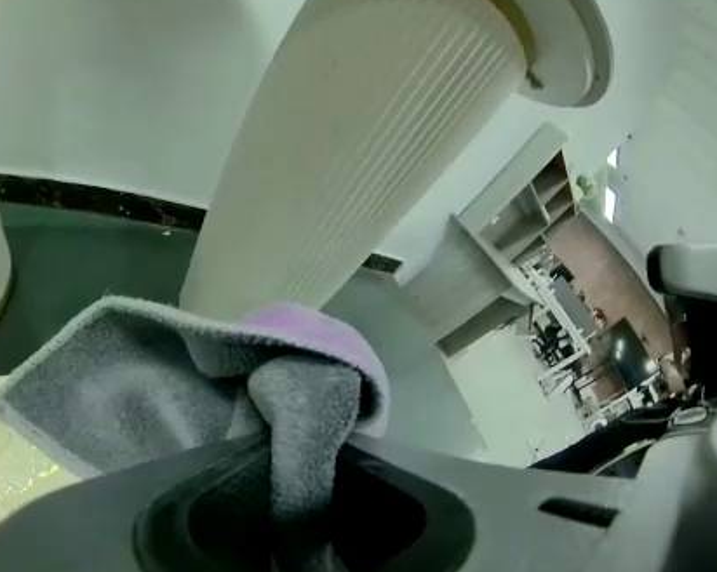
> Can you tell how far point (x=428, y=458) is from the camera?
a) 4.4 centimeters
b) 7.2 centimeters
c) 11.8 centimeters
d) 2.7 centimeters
b) 7.2 centimeters
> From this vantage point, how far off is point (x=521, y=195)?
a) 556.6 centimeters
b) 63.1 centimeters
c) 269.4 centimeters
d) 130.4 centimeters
d) 130.4 centimeters
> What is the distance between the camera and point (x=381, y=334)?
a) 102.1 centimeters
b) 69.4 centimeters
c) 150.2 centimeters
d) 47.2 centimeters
a) 102.1 centimeters
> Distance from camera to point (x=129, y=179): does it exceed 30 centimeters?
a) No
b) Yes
b) Yes
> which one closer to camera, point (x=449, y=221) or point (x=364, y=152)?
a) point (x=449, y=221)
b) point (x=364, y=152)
b) point (x=364, y=152)
